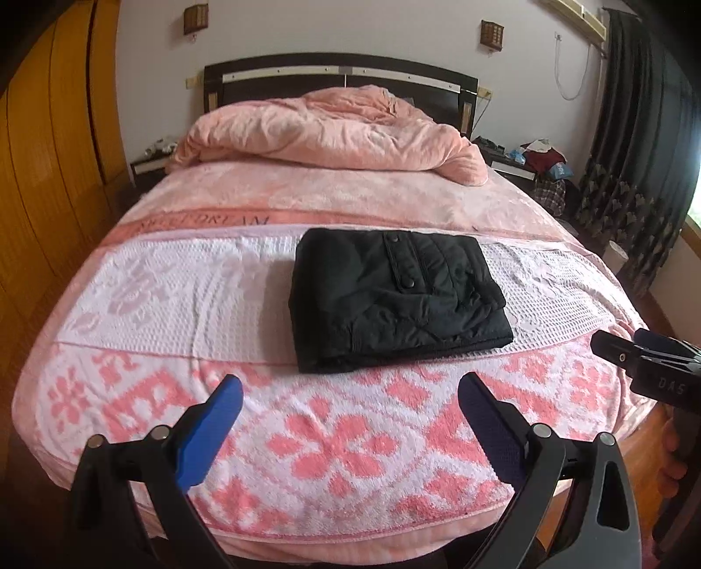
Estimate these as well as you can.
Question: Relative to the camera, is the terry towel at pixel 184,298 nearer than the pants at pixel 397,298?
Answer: No.

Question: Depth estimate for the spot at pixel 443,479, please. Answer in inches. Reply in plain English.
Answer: The spot at pixel 443,479 is at a depth of 9.4 inches.

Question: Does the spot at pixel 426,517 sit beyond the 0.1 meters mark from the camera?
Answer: Yes.

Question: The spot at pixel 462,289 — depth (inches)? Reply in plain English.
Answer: The spot at pixel 462,289 has a depth from the camera of 15.4 inches.

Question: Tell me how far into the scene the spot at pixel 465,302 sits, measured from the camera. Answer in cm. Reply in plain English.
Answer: Measured from the camera, the spot at pixel 465,302 is 37.3 centimeters away.

